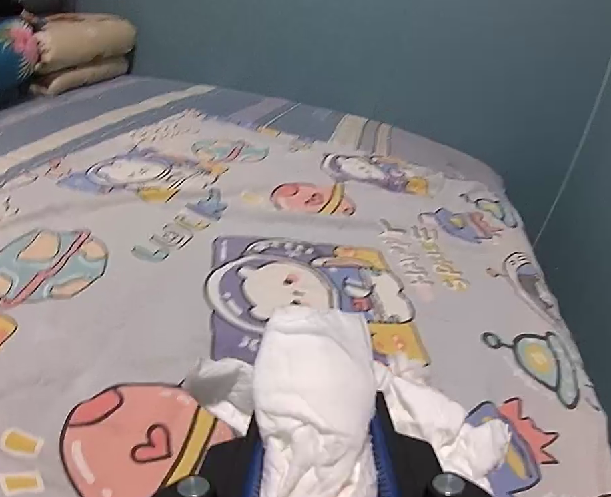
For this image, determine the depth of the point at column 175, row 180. 73.5 centimeters.
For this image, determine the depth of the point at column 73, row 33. 127.8 centimeters.
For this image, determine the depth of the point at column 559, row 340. 55.0 centimeters.
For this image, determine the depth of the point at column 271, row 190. 77.3 centimeters.
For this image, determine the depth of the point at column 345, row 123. 146.6 centimeters.
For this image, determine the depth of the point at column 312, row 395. 9.9 centimeters.
